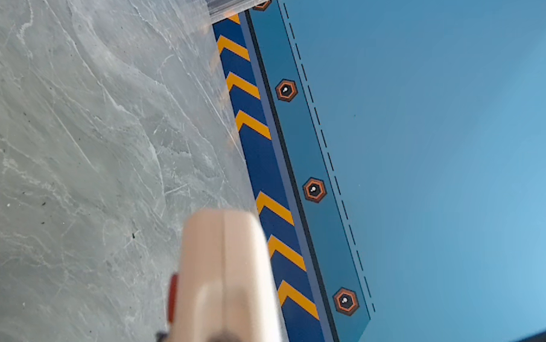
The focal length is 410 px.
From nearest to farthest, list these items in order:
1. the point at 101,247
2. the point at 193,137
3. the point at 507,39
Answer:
the point at 101,247
the point at 193,137
the point at 507,39

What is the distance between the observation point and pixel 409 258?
0.788 metres

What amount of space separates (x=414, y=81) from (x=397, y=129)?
0.291 ft

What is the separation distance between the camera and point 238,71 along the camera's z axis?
2.831 ft

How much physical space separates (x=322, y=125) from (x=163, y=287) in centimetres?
52.6

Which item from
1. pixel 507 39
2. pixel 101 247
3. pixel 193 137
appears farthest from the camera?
pixel 507 39

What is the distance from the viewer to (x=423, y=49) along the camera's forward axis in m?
0.790

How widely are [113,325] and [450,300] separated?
64.2cm

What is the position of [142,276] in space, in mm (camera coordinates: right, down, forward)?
(-111, 81, 339)

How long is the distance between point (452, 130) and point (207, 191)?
0.481m

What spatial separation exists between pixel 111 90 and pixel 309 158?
52.2 centimetres

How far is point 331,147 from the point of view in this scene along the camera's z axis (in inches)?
32.29

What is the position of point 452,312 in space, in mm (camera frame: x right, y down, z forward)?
(298, 218, 773)

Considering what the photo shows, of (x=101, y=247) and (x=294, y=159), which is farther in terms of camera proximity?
(x=294, y=159)

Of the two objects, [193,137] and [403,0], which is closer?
[193,137]

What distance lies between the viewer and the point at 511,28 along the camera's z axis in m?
0.761

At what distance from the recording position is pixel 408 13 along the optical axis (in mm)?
796

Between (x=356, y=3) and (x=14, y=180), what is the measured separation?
74.5cm

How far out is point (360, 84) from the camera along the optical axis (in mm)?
811

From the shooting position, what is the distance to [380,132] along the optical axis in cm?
80.2

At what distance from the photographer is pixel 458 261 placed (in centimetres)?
77.1

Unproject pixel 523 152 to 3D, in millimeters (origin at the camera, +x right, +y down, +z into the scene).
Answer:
(417, -35, 754)

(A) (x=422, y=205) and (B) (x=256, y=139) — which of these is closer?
(A) (x=422, y=205)
